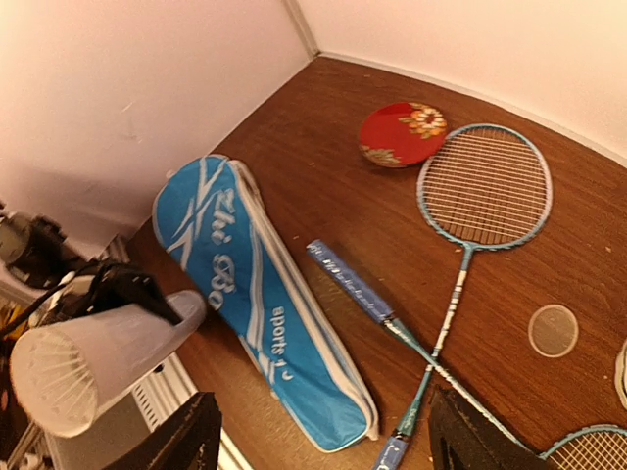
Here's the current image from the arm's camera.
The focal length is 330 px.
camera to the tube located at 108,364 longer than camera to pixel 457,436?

yes

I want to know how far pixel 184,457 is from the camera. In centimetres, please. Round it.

about 7cm

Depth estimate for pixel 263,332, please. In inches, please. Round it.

about 18in

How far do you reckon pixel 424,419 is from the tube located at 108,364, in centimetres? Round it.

about 34cm

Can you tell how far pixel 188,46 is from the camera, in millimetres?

about 634mm

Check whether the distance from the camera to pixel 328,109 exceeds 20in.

yes

